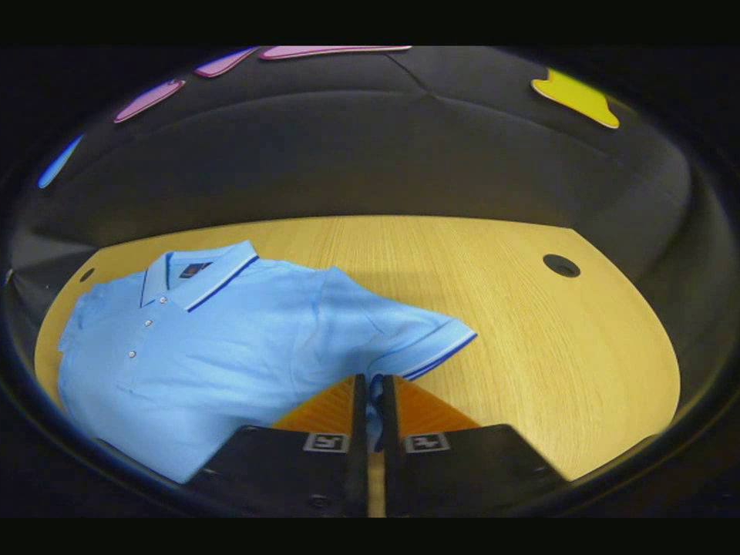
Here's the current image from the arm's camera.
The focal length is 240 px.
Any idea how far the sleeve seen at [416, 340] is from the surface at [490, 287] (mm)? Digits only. 117
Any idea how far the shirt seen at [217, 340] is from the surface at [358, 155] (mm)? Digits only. 292
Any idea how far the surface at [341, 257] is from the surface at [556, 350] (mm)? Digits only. 263
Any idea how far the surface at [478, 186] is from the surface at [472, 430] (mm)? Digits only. 352
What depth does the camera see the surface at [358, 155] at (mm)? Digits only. 266
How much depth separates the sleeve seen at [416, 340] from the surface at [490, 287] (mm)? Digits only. 56
